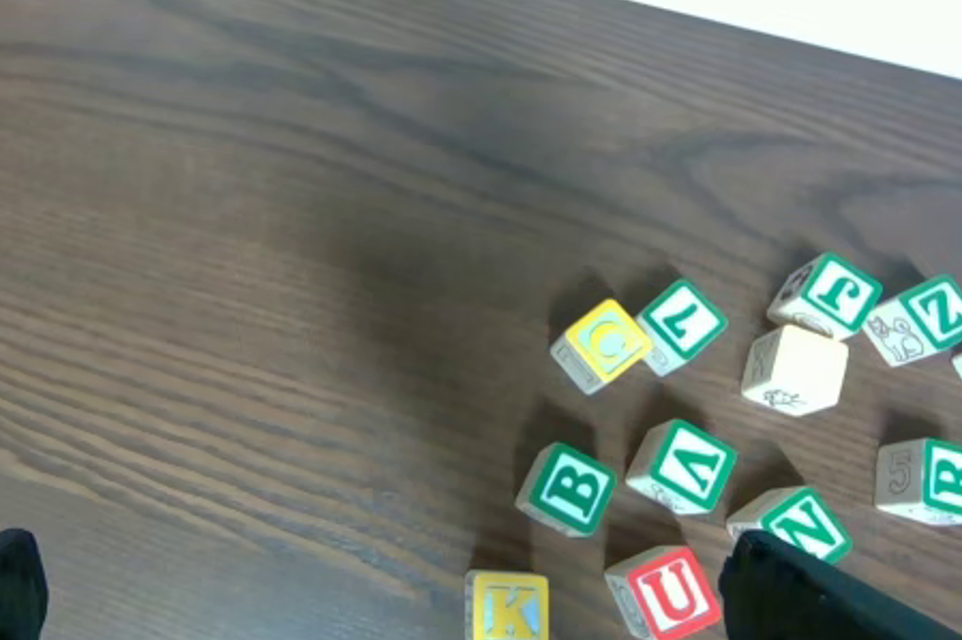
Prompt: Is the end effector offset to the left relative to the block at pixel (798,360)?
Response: yep

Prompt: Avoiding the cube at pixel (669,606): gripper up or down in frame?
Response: up

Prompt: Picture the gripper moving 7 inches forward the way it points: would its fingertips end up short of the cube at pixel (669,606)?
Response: nope

